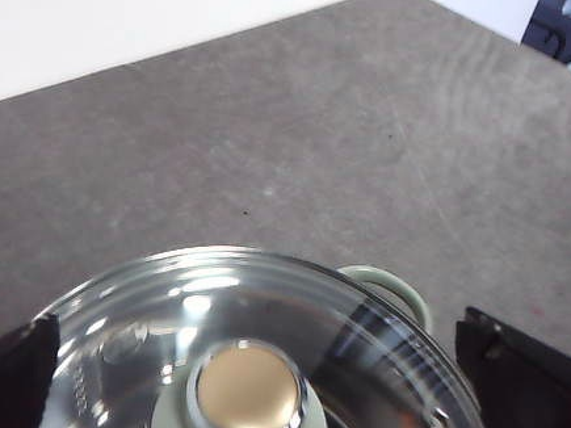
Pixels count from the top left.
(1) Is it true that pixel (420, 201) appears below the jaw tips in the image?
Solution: no
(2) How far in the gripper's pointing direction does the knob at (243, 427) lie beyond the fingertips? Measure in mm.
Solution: around 61 mm
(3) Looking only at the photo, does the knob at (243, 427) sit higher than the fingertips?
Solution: no
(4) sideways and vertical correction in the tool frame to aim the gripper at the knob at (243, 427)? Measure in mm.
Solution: 6 mm left, 79 mm down
